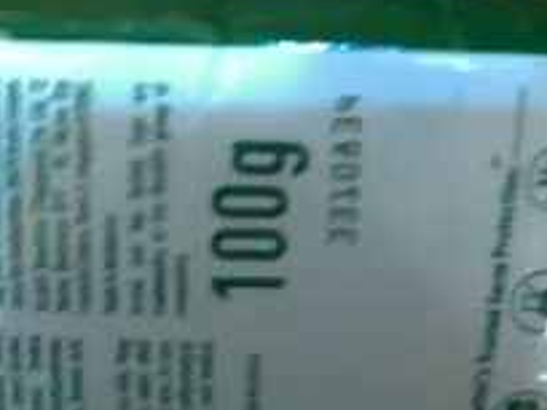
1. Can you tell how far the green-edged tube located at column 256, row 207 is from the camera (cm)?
5.9 centimeters.
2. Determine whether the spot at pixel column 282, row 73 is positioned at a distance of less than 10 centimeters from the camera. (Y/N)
Y.
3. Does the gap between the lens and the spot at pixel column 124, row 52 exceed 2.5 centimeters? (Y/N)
Y.
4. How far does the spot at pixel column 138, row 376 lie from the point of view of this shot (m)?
0.064 meters.
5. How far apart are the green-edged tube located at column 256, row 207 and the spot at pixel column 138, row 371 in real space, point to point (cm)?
1.5 centimeters.
